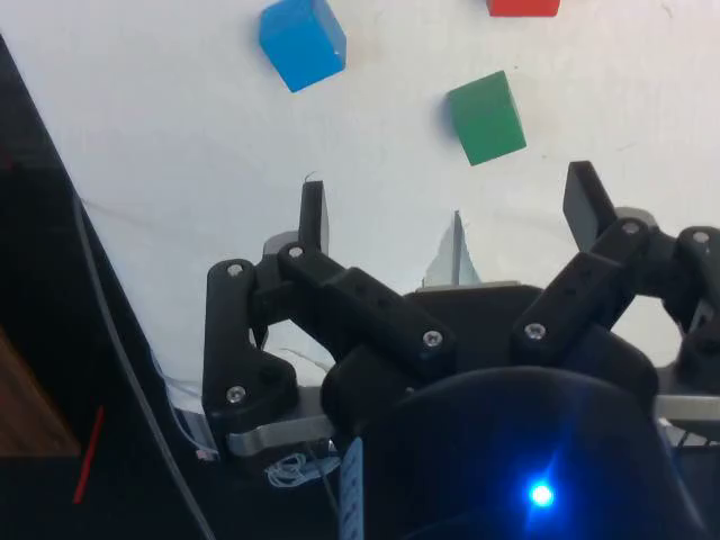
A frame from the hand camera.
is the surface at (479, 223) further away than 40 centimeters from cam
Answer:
yes
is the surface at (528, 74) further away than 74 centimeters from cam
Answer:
no
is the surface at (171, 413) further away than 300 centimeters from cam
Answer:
no
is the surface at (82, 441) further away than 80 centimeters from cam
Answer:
yes
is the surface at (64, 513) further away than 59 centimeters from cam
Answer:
yes
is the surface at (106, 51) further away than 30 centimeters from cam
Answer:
yes
